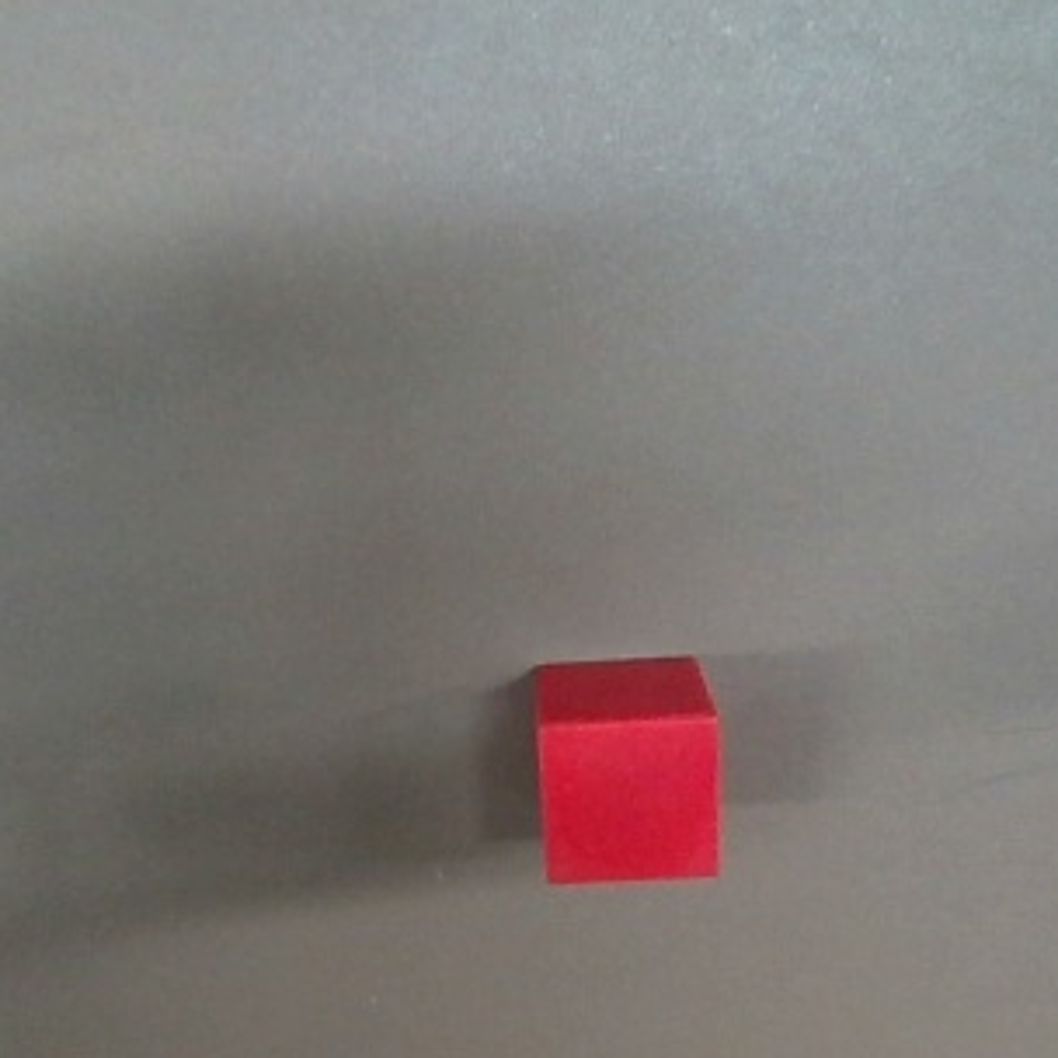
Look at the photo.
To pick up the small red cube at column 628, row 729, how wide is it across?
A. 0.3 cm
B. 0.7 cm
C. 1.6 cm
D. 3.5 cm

D

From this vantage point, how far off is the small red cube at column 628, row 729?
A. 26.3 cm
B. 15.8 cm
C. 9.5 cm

A

